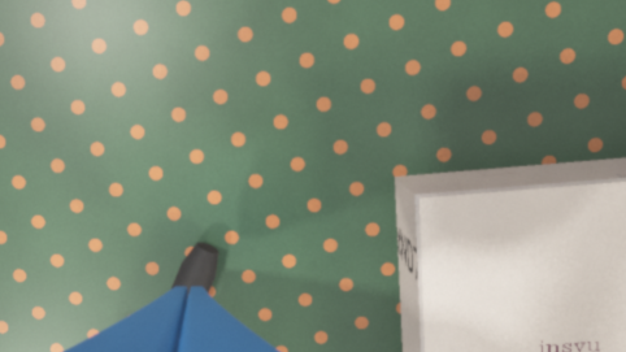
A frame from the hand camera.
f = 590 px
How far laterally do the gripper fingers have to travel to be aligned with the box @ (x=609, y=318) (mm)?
103 mm right or so.

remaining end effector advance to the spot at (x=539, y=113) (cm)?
Still 2.3 cm.

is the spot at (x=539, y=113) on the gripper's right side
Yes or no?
Yes.

